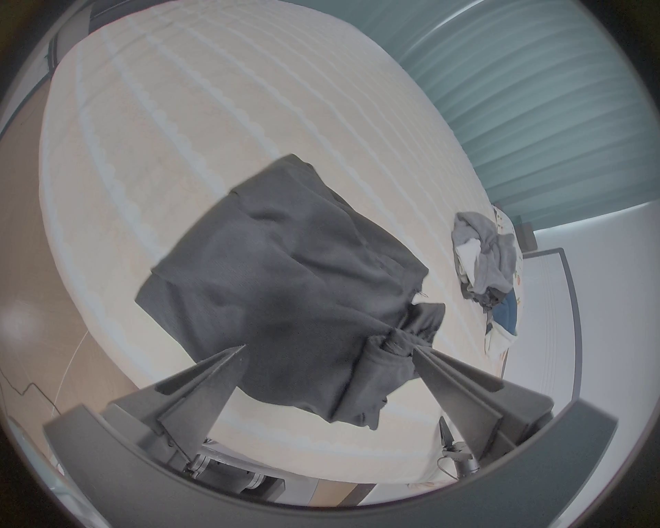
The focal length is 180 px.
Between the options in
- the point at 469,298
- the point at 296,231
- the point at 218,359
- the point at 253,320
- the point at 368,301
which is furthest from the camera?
the point at 469,298

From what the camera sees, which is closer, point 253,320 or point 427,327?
point 253,320

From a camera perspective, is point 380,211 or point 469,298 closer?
point 380,211

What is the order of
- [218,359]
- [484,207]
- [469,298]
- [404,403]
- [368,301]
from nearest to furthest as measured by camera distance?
1. [218,359]
2. [368,301]
3. [404,403]
4. [469,298]
5. [484,207]

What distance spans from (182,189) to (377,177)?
0.254 meters

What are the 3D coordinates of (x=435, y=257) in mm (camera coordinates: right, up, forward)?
(203, 12, 311)

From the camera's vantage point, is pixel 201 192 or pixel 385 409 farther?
pixel 385 409

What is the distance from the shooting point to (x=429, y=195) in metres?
0.346

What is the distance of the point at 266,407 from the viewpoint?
13.0cm

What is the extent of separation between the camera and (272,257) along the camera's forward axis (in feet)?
0.428

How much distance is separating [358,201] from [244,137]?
0.158 meters

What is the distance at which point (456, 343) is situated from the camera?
32.7 cm

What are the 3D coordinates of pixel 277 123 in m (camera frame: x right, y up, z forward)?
(-0.063, 0.175, 0.181)

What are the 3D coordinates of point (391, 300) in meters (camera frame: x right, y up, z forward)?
(0.074, -0.043, 0.203)

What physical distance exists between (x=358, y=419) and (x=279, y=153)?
1.063 ft

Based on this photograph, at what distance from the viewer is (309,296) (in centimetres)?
15.3

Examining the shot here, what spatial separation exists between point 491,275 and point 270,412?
0.459 meters

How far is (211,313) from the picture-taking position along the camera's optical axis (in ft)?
0.370

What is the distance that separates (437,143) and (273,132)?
0.598m

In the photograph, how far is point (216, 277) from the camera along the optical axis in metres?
0.115

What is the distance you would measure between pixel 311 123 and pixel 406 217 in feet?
0.676

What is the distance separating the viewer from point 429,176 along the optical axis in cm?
36.9

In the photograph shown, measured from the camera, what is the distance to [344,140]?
0.771 feet
